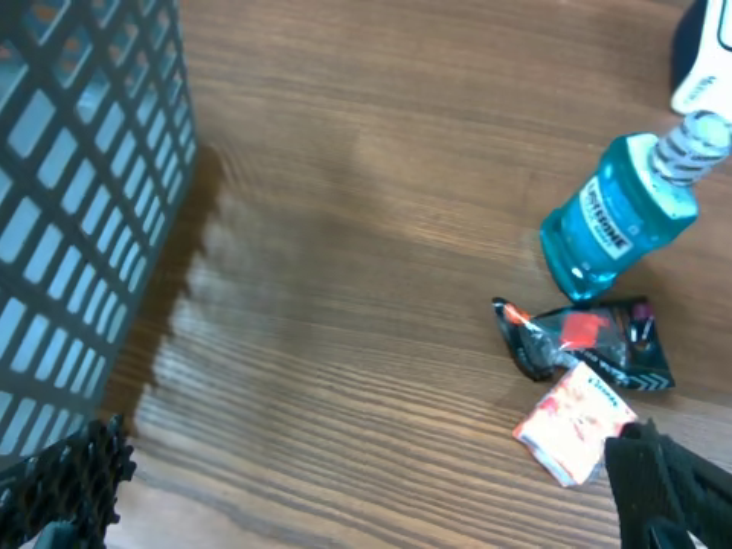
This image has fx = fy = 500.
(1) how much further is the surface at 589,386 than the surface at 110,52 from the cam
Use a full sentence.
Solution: Along the viewing axis, the surface at 589,386 lies beyond the surface at 110,52 by 118 mm.
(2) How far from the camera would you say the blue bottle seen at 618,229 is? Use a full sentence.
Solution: Along the camera's viewing axis, the blue bottle seen at 618,229 is 331 mm out.
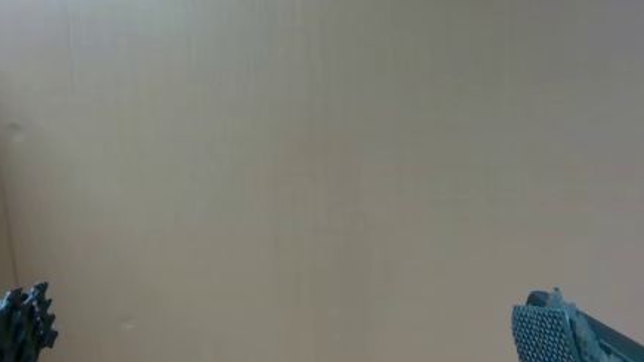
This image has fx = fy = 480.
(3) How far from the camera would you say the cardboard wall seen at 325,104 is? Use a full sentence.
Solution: Along the camera's viewing axis, the cardboard wall seen at 325,104 is 657 mm out.
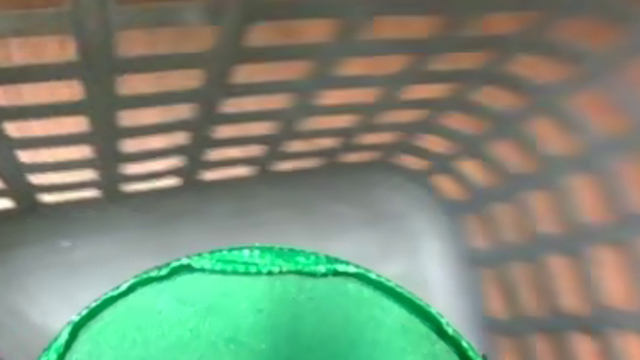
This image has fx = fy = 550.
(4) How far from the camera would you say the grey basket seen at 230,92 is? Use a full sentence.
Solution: Along the camera's viewing axis, the grey basket seen at 230,92 is 177 mm out.
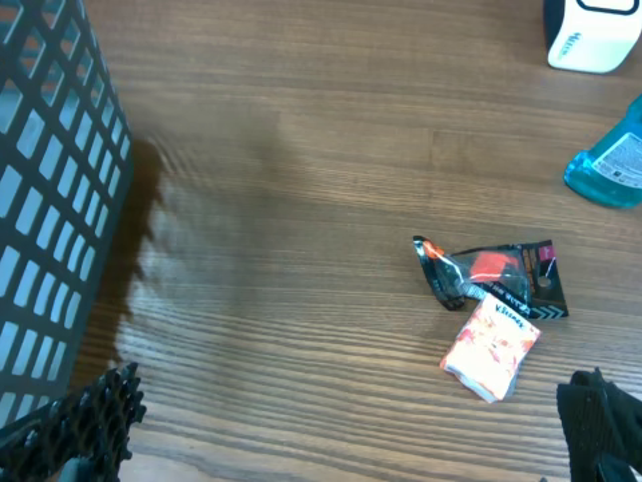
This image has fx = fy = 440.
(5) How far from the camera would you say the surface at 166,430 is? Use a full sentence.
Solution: Along the camera's viewing axis, the surface at 166,430 is 344 mm out.
